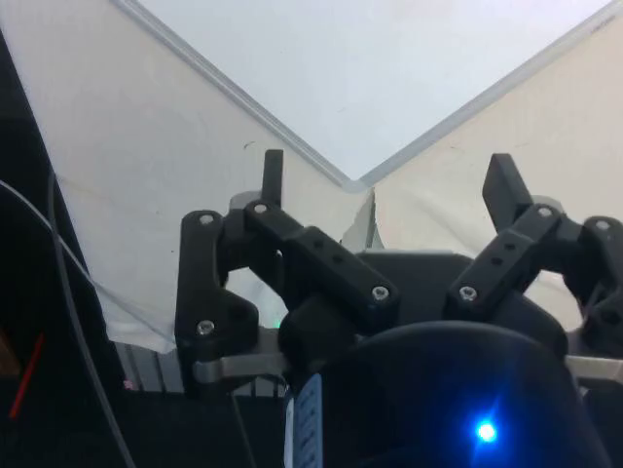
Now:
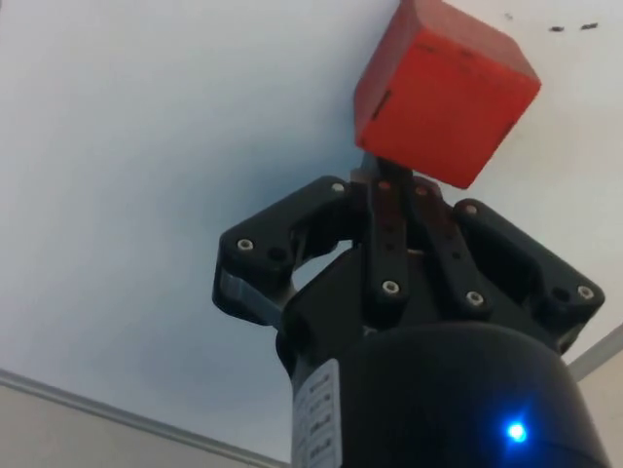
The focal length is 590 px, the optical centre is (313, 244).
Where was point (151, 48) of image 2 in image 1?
out of view
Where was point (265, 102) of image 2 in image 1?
out of view
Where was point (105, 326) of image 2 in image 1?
out of view
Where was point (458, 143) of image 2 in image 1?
out of view
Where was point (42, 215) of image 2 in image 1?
out of view
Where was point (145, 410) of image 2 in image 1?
[191, 40]
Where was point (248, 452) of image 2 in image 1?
[255, 105]
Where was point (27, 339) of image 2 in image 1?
out of view
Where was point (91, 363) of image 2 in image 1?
out of view
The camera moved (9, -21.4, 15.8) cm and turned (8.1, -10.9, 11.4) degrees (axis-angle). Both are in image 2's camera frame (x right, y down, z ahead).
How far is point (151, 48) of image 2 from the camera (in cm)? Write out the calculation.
Same point in image 1: out of view, so can't triangulate
Estimated depth ≈ 26.1 cm
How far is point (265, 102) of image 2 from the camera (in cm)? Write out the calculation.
Same point in image 1: out of view, so can't triangulate
Estimated depth ≈ 27.6 cm
